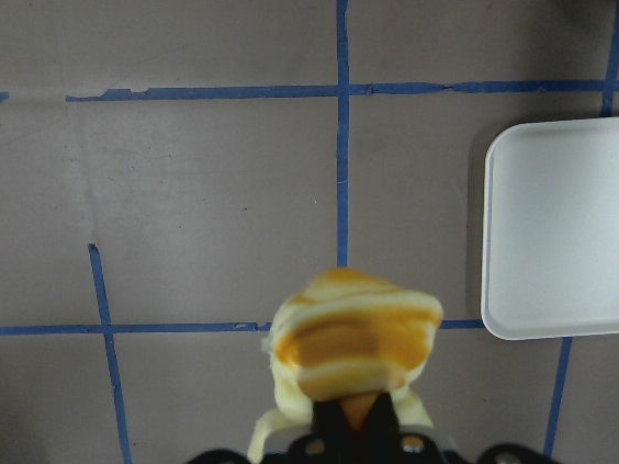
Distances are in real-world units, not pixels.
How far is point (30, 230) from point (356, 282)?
453 millimetres

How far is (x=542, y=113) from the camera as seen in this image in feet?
1.505

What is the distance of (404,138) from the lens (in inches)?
18.43

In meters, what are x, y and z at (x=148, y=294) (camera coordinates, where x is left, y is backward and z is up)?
(0.165, -0.525, -0.064)

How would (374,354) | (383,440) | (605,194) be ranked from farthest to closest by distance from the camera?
(605,194) > (374,354) > (383,440)

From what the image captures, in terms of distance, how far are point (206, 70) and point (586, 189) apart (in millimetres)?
368

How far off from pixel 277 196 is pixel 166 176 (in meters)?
0.106

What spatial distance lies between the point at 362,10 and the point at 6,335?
48.7 cm

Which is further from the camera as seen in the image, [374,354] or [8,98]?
[8,98]

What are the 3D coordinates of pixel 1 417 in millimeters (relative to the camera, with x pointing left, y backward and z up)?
(349, -580, -210)

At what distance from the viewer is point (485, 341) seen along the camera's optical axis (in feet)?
1.770

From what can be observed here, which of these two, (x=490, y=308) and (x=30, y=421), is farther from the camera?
(x=30, y=421)

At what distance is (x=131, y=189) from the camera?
48.7 cm

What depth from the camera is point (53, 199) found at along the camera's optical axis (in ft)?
1.611

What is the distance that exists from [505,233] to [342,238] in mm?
157

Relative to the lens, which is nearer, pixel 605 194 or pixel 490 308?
pixel 605 194

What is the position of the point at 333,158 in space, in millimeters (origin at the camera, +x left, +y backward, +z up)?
(-22, -475, 69)

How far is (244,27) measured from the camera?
0.436 meters

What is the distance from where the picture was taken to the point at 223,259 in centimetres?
51.1

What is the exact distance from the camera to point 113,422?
58.1 cm

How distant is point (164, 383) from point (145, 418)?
0.053 metres

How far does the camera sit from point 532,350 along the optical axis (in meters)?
0.543

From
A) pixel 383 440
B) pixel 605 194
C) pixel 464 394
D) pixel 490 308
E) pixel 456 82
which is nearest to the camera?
pixel 383 440
